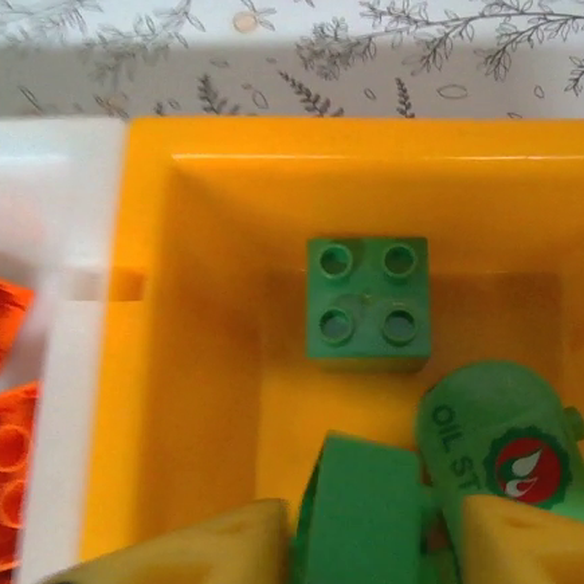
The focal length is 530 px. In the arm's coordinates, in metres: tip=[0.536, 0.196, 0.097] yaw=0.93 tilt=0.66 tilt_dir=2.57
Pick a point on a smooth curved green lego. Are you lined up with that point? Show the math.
Smooth curved green lego: at (356, 525)
Spot straight below the gripper: (377, 521)
Error right in the picture ≈ -0.003 m
Error up in the picture ≈ 0.002 m
Picture right, in the arm's axes = (cos(yaw), sin(yaw)) = (cos(0.93), sin(0.93)) = (0.598, 0.802)
Picture up, in the arm's axes = (-sin(yaw), cos(yaw)) = (-0.802, 0.598)
Move = error right × picture right + error up × picture up = -0.003 × (0.598, 0.802) + 0.002 × (-0.802, 0.598) = (-0.003, -0.001) m
Goal = tip + move = (0.536, 0.196) + (-0.003, -0.001) = (0.533, 0.195) m
Length of the move = √((-0.003)² + (-0.001)²) = 0.003 m
Lined up (within 0.02 m)? 0.003 < 0.02, so yes
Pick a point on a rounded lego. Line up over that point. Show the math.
Rounded lego: at (508, 450)
Spot straight below the gripper: (377, 521)
Error right in the picture ≈ 0.032 m
Error up in the picture ≈ 0.011 m
Picture right, in the arm's axes = (cos(yaw), sin(yaw)) = (cos(0.93), sin(0.93)) = (0.598, 0.802)
Picture up, in the arm's axes = (-sin(yaw), cos(yaw)) = (-0.802, 0.598)
Move = error right × picture right + error up × picture up = 0.032 × (0.598, 0.802) + 0.011 × (-0.802, 0.598) = (0.010, 0.032) m
Goal = tip + move = (0.536, 0.196) + (0.010, 0.032) = (0.546, 0.228) m
Length of the move = √(0.010² + 0.032²) = 0.034 m
Lined up before the move (within 0.02 m)? 0.034 ≥ 0.02, so no
